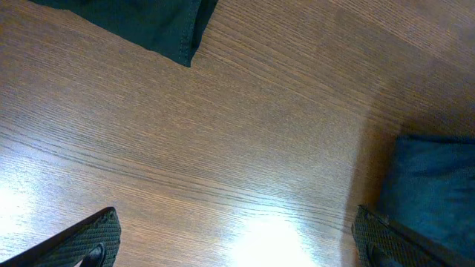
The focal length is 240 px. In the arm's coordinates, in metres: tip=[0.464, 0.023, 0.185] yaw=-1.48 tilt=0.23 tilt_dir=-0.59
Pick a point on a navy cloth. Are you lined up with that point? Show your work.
Navy cloth: at (427, 192)
Where the gripper would land: (214, 117)
Offset right in the picture ≈ 0.262 m
Offset up in the picture ≈ -0.092 m
Picture right, in the arm's axes = (cos(yaw), sin(yaw)) = (cos(-1.48), sin(-1.48)) = (0.091, -0.996)
Picture up, in the arm's axes = (-sin(yaw), cos(yaw)) = (0.996, 0.091)
Move = offset right × picture right + offset up × picture up = 0.262 × (0.091, -0.996) + (-0.092) × (0.996, 0.091) = (-0.068, -0.269) m
Goal = tip + move = (0.464, 0.023) + (-0.068, -0.269) = (0.396, -0.246) m
Distance to move = √((-0.068)² + (-0.269)²) = 0.277 m
Lined up (within 0.02 m)? 0.277 ≥ 0.02, so no
